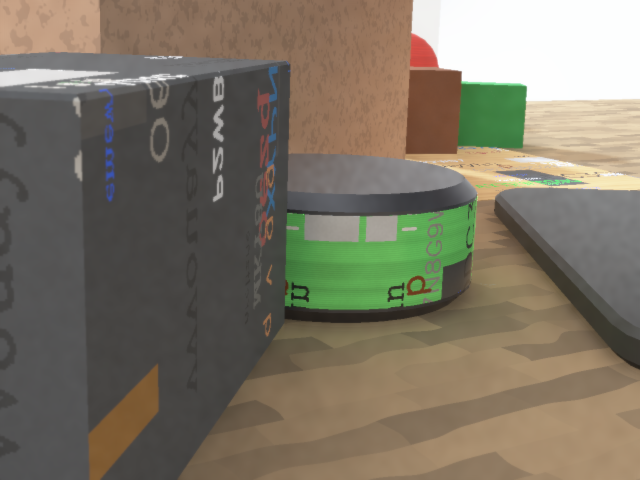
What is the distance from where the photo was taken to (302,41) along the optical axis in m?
0.39

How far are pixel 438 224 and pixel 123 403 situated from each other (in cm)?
13.5

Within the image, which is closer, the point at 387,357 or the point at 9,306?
the point at 9,306

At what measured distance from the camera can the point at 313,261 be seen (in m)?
0.24

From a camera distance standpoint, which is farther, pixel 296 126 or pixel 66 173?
pixel 296 126

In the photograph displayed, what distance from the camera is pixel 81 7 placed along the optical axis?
26.2 cm

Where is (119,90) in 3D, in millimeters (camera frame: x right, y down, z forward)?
(-27, -20, 125)

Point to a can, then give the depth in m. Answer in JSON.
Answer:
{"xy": [375, 238], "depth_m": 0.243}

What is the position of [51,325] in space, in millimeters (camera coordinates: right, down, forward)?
(-34, 11, 119)

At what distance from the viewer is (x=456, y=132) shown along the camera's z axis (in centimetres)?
59.2

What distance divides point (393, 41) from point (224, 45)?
193mm

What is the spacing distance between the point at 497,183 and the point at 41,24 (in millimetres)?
280

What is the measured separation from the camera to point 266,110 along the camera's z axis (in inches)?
8.25

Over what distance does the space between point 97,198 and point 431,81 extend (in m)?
0.48

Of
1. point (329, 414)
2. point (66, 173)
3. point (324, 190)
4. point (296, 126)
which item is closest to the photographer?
point (66, 173)

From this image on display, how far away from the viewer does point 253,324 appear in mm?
211

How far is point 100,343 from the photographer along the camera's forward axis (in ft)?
0.40

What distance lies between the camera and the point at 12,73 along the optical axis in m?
0.15
